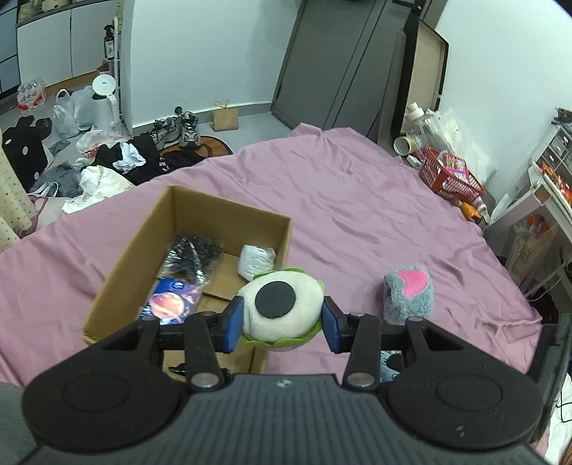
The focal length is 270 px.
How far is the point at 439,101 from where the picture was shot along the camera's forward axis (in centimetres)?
86.7

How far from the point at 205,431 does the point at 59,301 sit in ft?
1.136

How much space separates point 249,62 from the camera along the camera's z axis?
1.260 m

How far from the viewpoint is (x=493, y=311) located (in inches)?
15.65

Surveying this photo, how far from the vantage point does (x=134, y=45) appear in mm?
796

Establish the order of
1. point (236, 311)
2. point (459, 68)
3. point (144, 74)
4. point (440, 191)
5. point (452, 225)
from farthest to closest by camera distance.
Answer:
point (144, 74) > point (459, 68) > point (440, 191) > point (452, 225) > point (236, 311)

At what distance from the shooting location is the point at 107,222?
33.6 cm

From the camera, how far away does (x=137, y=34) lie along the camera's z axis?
0.759 meters

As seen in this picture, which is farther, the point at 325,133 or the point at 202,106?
the point at 202,106

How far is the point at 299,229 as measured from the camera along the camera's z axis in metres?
0.415

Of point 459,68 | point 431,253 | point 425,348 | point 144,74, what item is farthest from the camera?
point 144,74

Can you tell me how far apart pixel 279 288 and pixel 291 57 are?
164.0 centimetres

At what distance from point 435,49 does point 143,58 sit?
1.223 metres

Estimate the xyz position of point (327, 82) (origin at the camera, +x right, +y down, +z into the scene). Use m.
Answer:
(0.238, -0.846, 1.253)

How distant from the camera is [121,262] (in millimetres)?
217

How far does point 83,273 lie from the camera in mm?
273

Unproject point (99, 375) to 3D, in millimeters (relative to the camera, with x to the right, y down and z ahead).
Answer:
(-49, 36, 51)

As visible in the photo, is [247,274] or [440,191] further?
[440,191]

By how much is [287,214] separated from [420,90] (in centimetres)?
78.4

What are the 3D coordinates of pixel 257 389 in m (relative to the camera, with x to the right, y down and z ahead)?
(-0.006, 0.036, 0.057)

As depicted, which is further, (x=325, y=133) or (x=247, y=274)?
(x=325, y=133)

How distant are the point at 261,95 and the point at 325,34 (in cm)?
57.8

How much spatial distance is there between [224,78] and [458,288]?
144.6 centimetres
